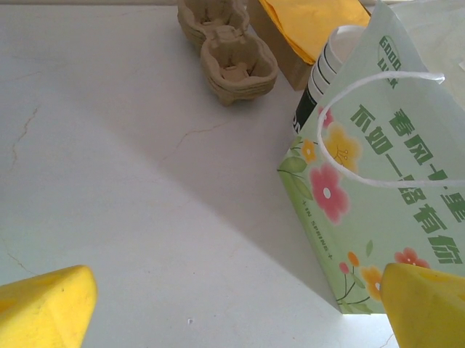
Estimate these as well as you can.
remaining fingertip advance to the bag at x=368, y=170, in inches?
6.1 inches forward.
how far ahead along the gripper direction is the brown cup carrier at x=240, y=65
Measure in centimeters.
The brown cup carrier at x=240, y=65: 41.7 centimeters.
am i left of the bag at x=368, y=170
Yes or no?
Yes
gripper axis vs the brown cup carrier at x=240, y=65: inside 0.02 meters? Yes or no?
No
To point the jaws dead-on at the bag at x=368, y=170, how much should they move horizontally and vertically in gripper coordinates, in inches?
Shift 4.5 inches right and 1.3 inches down.
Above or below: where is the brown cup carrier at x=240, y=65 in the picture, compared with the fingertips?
In the picture, the brown cup carrier at x=240, y=65 is above the fingertips.
